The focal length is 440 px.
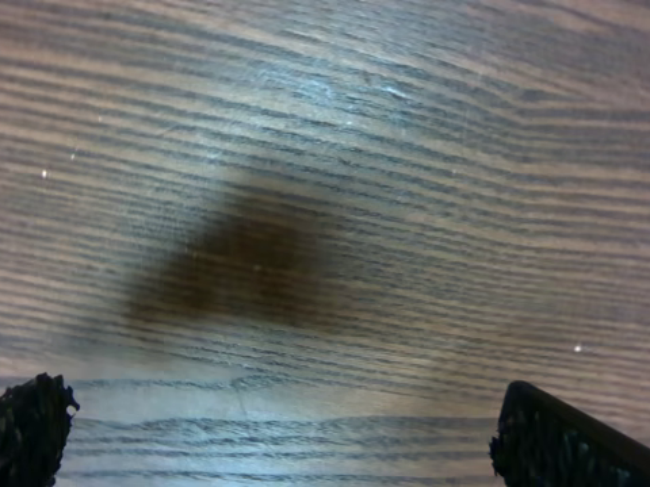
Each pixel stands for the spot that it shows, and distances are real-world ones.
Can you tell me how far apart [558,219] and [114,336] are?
131 millimetres

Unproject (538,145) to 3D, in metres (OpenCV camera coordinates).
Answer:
(0.060, -0.028, 0.128)

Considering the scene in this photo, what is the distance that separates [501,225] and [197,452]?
0.110 m

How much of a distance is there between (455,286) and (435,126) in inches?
1.80

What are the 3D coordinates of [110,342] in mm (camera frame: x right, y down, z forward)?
(-61, 28, 120)

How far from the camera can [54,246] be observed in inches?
4.54

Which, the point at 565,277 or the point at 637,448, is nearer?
the point at 637,448

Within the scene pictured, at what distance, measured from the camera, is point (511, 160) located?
0.127 meters

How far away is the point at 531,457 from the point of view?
0.287 feet

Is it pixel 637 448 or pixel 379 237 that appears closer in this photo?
pixel 637 448

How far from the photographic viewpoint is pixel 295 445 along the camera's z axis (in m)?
0.129

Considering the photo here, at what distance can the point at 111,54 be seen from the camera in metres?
0.112

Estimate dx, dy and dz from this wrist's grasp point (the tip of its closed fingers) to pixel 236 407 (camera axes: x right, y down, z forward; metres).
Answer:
(-0.018, 0.013, 0.032)

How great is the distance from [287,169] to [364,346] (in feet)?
0.182

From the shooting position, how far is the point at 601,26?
12.6 cm

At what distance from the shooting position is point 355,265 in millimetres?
126

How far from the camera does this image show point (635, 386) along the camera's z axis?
139 millimetres

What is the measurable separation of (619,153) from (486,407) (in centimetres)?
8.3

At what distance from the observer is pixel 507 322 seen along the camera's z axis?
0.435 feet

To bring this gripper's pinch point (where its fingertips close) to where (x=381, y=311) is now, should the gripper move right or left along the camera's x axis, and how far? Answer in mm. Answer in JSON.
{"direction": "right", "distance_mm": 24}

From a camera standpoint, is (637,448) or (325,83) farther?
(325,83)

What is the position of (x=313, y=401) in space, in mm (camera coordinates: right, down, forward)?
(-4, 46, 129)

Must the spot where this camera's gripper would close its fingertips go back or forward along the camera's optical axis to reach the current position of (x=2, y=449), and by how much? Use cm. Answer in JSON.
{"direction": "back", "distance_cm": 2.6}

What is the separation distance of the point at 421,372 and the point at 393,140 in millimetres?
68

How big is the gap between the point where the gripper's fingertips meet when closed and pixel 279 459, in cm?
4.6
